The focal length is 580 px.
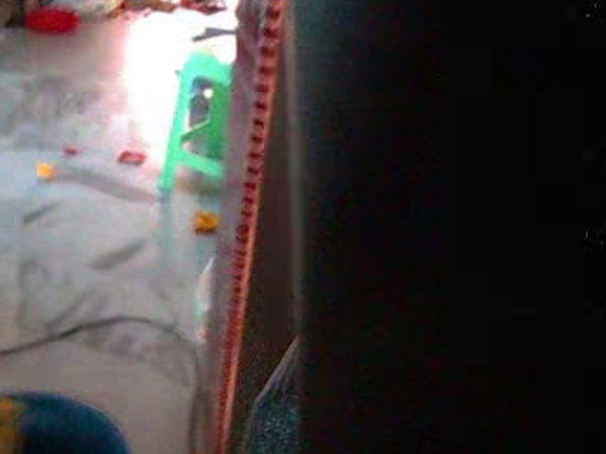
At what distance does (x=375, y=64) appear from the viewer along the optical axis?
4.9 centimetres

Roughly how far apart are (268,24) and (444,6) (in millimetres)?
577

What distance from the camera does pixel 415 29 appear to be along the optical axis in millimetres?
48

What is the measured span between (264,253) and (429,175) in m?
0.683

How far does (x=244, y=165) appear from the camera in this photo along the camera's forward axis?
689 millimetres

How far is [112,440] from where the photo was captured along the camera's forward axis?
73.5 centimetres

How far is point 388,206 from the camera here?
0.051 metres

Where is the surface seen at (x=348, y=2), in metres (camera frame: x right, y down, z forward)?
(0.004, -0.019, 0.048)

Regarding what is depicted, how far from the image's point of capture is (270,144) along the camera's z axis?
64.9cm

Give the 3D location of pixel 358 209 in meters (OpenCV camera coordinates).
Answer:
(0.005, -0.002, 0.051)

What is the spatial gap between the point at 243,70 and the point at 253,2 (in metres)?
0.075

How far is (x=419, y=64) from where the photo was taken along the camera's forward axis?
48 millimetres

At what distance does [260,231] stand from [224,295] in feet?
0.549

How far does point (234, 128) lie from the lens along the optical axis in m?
0.738

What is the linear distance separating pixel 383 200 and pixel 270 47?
22.76 inches

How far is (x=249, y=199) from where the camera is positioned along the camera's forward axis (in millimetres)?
701

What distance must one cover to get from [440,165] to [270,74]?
58.3 centimetres

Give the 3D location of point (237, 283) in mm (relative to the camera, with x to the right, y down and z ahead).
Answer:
(-85, 74, 768)
